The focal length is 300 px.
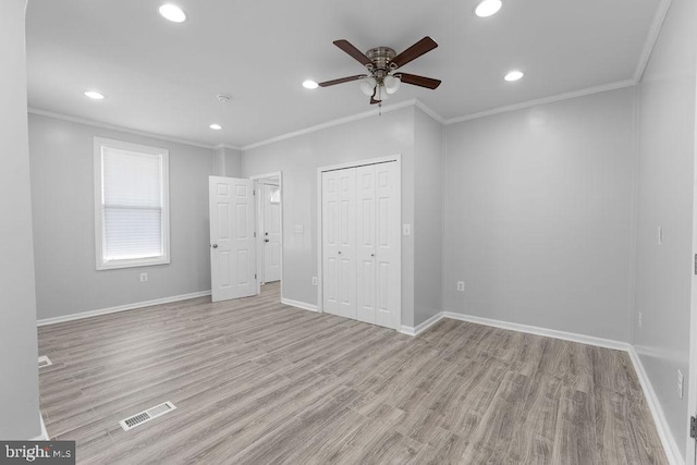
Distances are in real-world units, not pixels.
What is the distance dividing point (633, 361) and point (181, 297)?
20.0 feet

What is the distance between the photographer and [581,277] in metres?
3.29

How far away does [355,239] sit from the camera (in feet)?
13.4

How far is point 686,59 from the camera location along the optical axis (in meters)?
1.62

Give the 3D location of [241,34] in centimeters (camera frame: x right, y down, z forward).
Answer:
(-82, -152, 230)

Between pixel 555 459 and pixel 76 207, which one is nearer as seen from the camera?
pixel 555 459

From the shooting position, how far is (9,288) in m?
1.59

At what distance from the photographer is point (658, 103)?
223 cm

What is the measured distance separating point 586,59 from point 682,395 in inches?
103

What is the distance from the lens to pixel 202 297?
5457mm

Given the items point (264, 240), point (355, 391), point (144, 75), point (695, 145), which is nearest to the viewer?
point (695, 145)

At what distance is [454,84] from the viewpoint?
3.11 m

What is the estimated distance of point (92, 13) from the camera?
207cm

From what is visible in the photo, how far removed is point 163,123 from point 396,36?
3.68 metres

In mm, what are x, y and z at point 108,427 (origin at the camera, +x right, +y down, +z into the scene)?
(-1563, 1269, 1956)

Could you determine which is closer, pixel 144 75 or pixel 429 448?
pixel 429 448

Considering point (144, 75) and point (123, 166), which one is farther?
point (123, 166)

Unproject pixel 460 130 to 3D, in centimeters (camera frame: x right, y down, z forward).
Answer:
(151, -138, 405)

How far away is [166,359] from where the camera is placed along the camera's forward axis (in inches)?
115

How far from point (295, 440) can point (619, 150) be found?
3.93 metres

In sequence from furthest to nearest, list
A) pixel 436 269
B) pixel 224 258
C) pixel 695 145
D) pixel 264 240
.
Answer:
pixel 264 240 > pixel 224 258 > pixel 436 269 > pixel 695 145

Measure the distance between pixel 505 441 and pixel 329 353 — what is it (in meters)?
1.70

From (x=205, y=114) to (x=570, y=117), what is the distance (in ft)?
14.5
